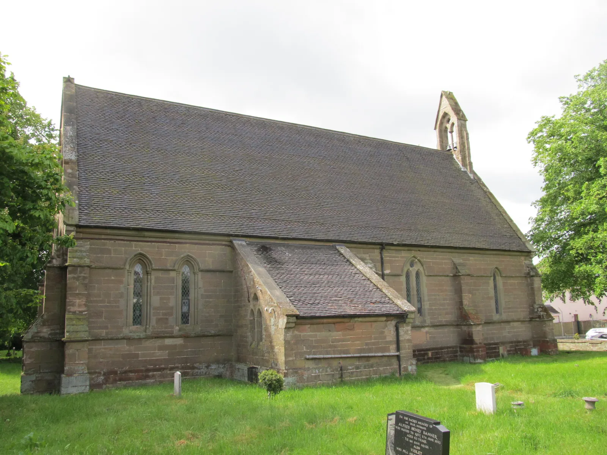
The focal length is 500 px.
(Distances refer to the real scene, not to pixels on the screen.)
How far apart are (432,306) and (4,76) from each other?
57.0ft

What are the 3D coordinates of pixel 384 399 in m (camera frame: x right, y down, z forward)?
(1.92, 4.05, 11.91)

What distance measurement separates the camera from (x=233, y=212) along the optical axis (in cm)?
1872

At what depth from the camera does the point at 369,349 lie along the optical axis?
619 inches

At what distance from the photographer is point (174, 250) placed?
1700 cm

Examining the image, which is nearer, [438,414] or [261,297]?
[438,414]

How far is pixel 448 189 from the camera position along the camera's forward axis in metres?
26.5

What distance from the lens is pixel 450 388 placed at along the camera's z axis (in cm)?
1374

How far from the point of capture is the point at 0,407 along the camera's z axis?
11.6 metres

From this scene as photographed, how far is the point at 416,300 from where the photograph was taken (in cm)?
2153

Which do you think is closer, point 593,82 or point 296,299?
point 296,299

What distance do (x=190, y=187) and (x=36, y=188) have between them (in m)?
7.18

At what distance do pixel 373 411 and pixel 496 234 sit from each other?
16700mm

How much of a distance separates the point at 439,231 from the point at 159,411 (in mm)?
15649

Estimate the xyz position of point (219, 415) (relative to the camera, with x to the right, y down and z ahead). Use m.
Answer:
(-1.75, 3.91, 10.48)

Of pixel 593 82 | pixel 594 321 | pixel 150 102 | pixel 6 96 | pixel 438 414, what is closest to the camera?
pixel 438 414

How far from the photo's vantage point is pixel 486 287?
23422 mm

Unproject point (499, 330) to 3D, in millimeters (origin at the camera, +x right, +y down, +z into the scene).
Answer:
(9037, 4759, 23203)

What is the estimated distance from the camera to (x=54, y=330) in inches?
590

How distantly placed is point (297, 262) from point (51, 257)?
795 cm

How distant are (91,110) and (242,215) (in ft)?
24.5

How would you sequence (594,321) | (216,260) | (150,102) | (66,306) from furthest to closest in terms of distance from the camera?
(594,321)
(150,102)
(216,260)
(66,306)

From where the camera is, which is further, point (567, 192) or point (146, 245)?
point (567, 192)
